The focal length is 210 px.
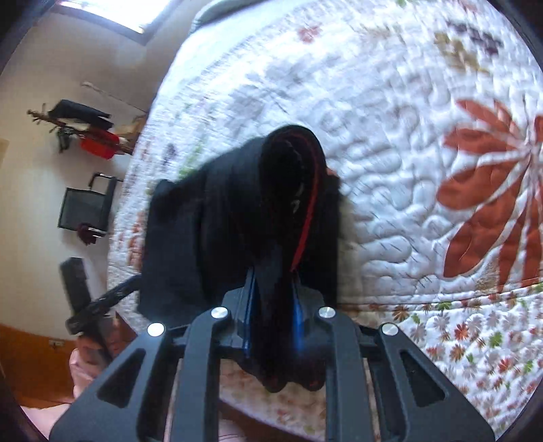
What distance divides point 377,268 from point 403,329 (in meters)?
0.051

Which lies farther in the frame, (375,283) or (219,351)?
(375,283)

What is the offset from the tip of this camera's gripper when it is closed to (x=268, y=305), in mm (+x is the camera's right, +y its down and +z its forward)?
(-3, 1, -38)

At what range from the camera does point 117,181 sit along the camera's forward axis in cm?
145.7

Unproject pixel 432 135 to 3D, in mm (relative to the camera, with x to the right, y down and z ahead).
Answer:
(121, -66, 113)

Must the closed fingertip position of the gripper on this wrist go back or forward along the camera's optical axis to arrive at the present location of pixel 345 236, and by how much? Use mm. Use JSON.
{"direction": "forward", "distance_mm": 23}

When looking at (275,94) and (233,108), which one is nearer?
(275,94)

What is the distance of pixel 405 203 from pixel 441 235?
0.114 feet

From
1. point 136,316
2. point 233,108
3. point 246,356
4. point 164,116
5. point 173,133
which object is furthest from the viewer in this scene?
point 164,116

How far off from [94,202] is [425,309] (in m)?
2.353

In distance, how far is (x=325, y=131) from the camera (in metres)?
0.176

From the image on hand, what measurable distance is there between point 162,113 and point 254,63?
509 millimetres

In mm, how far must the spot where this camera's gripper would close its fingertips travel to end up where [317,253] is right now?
38

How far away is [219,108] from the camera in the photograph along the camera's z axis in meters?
0.322

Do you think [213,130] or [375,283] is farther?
[213,130]

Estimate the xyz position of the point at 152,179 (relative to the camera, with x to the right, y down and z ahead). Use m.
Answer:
(-0.288, -0.106, 0.432)

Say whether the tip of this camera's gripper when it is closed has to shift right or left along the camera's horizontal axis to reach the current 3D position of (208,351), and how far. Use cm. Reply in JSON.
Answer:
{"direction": "left", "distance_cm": 2.2}

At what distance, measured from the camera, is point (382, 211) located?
0.445ft

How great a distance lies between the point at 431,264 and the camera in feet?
0.359

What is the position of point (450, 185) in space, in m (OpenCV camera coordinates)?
(0.122, -0.026, 0.103)

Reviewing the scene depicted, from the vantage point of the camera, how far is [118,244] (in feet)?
1.738

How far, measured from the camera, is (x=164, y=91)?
2.521ft

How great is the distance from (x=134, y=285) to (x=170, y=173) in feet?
0.752

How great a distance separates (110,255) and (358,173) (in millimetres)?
821

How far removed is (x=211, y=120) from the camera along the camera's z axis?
0.327m

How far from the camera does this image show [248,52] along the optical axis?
356mm

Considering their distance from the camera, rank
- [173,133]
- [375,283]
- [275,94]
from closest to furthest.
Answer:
[375,283] → [275,94] → [173,133]
